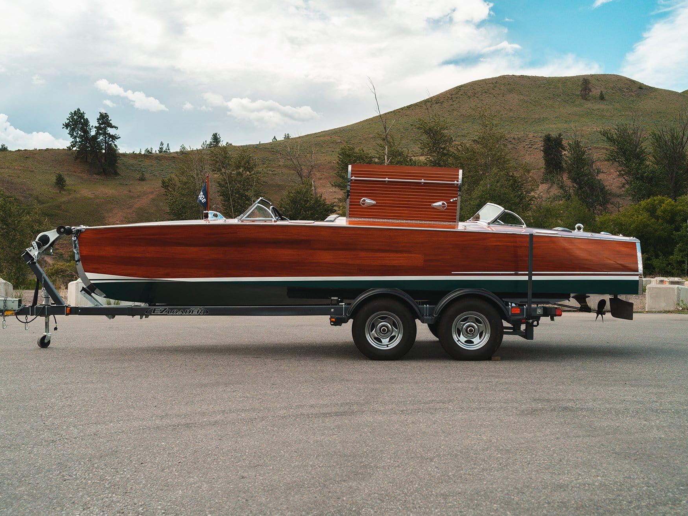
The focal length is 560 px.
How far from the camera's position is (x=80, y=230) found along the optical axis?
303 inches

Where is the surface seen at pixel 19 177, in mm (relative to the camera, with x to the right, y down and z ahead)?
(-44358, -10957, 76564)

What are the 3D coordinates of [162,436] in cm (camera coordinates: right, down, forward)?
(-140, 138, 432)

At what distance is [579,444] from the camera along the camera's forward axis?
165 inches

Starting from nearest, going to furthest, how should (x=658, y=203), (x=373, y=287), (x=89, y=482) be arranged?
(x=89, y=482) < (x=373, y=287) < (x=658, y=203)

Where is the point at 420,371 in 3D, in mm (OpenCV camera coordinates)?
(918, 1370, 6770)

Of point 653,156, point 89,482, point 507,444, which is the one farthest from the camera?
point 653,156

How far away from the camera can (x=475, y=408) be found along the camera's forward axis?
512 centimetres

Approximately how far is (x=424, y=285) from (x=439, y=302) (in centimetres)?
33

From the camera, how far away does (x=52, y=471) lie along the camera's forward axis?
12.0 feet

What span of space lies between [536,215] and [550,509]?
125 ft

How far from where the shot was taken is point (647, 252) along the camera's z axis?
38.3 metres

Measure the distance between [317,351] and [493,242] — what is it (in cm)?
300

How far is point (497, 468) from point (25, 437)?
3523 millimetres

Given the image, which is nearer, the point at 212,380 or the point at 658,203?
the point at 212,380

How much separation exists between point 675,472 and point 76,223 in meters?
67.7

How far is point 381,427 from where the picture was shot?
4.54 meters

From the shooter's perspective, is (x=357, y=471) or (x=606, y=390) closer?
(x=357, y=471)

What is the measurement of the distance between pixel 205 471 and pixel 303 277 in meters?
4.13

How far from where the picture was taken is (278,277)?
7594 mm

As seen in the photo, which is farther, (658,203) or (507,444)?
(658,203)

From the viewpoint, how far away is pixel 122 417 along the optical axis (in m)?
4.82

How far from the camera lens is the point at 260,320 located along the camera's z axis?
13125mm
